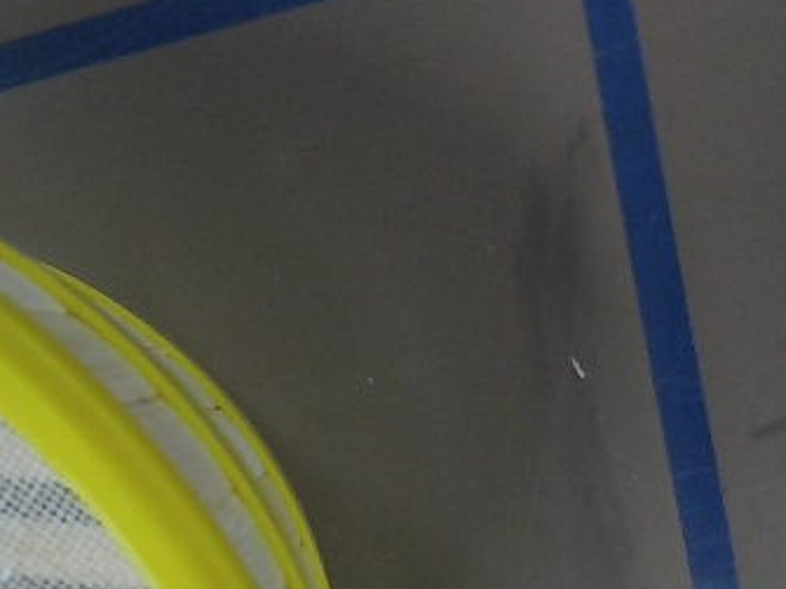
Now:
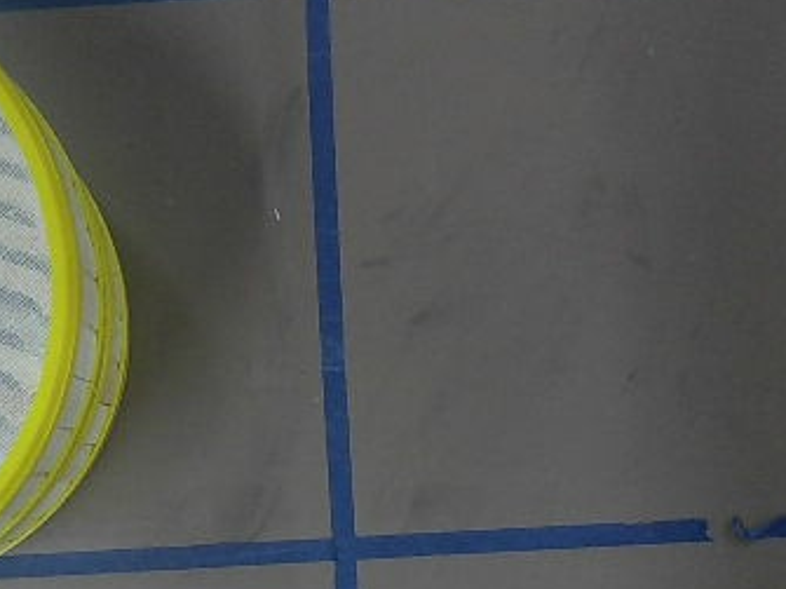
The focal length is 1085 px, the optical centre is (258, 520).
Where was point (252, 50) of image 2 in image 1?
[484, 66]
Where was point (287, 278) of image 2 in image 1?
[614, 480]
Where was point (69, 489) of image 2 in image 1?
out of view
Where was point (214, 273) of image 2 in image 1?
[475, 493]
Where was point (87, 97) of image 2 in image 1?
[191, 216]
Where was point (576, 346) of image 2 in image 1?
out of view
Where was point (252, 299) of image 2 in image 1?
[552, 528]
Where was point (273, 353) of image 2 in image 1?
out of view
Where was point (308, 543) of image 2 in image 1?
out of view
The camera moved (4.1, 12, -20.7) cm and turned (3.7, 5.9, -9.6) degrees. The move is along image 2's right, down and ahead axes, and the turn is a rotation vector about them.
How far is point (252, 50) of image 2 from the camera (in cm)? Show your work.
Match in image 1: (484, 66)
Lens distortion: small
With the camera's turn undone = (484, 66) rotated by (-3.7, -5.9, 9.6) degrees = (429, 186)
Disparity in x = 429 - 252 = 177 px
Pixels from centre = 429 - 258 = 171 px
Depth = (focal length · move right - pixels from centre · move ahead) / disparity = (1085 · 4.1 - 171 · (-20.7)) / 177 = (4448.5 - (-3539.7)) / 177 = 7988.2 / 177 = 45.1 cm
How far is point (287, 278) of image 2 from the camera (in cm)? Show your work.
Match in image 1: (614, 480)
Lens distortion: small
With the camera's turn undone = (614, 480) rotated by (-3.7, -5.9, 9.6) degrees = (491, 599)
Disparity in y = 599 - 278 = 321 px
Pixels from centre = 599 - 520 = 79 px
Depth = (focal length · move down - pixels from centre · move ahead) / disparity = (1085 · 12 - 79 · (-20.7)) / 321 = (13020 - (-1635.3)) / 321 = 14655.3 / 321 = 45.7 cm
